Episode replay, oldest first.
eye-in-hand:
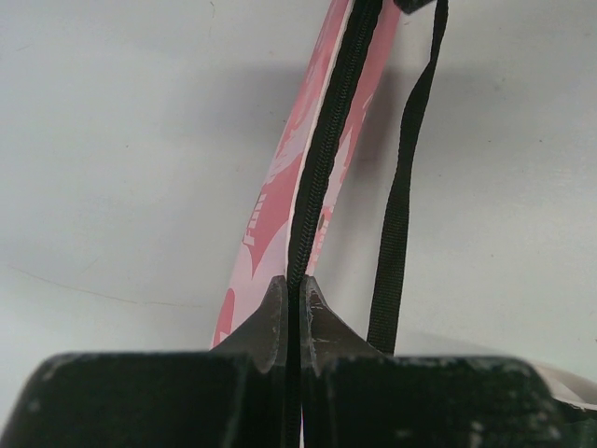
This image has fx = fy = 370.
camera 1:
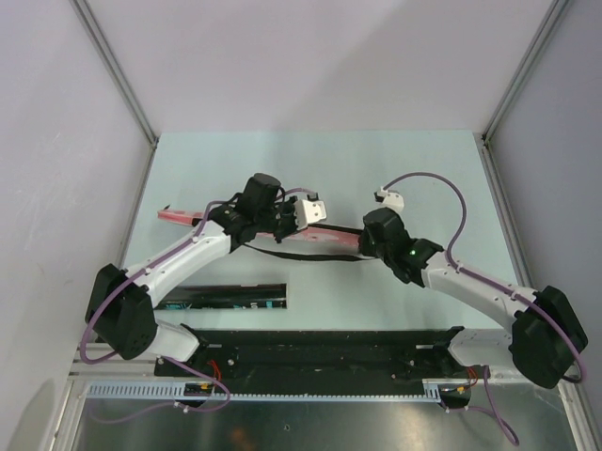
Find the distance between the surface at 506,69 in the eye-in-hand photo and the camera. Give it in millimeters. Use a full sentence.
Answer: The surface at 506,69 in the eye-in-hand photo sits 259mm from the camera.
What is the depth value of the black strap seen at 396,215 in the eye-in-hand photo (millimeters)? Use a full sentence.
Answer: The black strap seen at 396,215 in the eye-in-hand photo sits 278mm from the camera.
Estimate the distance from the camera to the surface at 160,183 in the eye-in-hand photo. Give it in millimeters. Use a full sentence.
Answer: The distance from the camera to the surface at 160,183 in the eye-in-hand photo is 345mm.
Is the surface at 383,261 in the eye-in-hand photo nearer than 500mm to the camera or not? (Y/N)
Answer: Y
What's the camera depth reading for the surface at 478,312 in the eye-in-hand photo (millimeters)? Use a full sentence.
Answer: The distance between the camera and the surface at 478,312 in the eye-in-hand photo comes out to 259mm.
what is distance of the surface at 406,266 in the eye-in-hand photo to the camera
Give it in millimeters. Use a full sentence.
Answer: The camera depth at the surface at 406,266 in the eye-in-hand photo is 275mm.
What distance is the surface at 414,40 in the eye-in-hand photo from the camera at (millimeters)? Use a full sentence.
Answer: Measured from the camera, the surface at 414,40 in the eye-in-hand photo is 278mm away.
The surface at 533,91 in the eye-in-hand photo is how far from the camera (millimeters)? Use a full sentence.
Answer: The distance between the camera and the surface at 533,91 in the eye-in-hand photo comes out to 253mm.
